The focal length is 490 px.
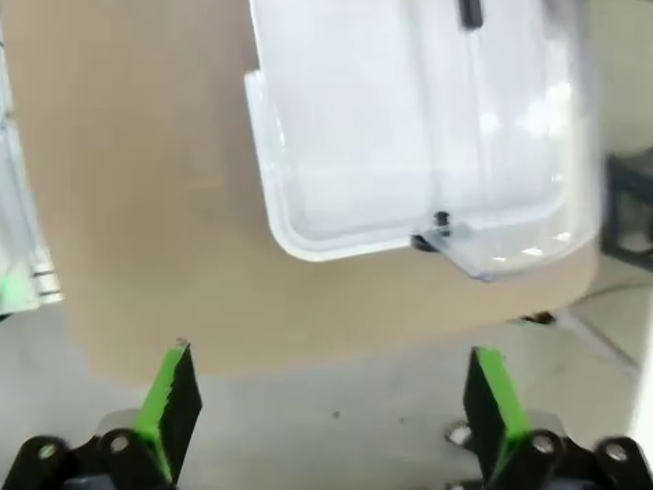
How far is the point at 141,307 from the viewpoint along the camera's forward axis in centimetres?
48.7

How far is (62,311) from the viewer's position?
1.354 m

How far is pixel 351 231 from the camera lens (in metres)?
0.468

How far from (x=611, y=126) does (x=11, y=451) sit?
244.3cm

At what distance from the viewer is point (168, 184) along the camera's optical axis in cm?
45.1

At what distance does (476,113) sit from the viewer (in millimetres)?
455

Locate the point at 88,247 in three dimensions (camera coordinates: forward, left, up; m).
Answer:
(0.461, 0.241, -0.004)

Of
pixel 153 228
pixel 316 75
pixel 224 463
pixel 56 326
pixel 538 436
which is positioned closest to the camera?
pixel 538 436

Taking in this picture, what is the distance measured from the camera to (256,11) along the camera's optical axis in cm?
40.0

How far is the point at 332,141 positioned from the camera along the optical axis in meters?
0.446

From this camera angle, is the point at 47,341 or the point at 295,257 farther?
the point at 47,341

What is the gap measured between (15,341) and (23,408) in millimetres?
288

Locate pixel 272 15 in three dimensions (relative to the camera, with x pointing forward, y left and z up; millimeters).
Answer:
(406, 47, 204)

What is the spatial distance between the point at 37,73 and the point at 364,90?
318 millimetres

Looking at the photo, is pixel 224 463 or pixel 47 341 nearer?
pixel 47 341

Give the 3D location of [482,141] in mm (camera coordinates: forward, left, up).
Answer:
(463, -154, 101)

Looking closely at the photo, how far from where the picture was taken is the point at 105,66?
41.0 centimetres

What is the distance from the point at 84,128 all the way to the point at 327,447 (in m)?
1.399

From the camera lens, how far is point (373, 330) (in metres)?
0.521

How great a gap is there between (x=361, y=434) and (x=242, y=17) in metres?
1.430

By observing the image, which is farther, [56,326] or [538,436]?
[56,326]

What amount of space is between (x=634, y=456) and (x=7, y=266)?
0.710 m

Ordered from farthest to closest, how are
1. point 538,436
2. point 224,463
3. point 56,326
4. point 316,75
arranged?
point 224,463 → point 56,326 → point 316,75 → point 538,436
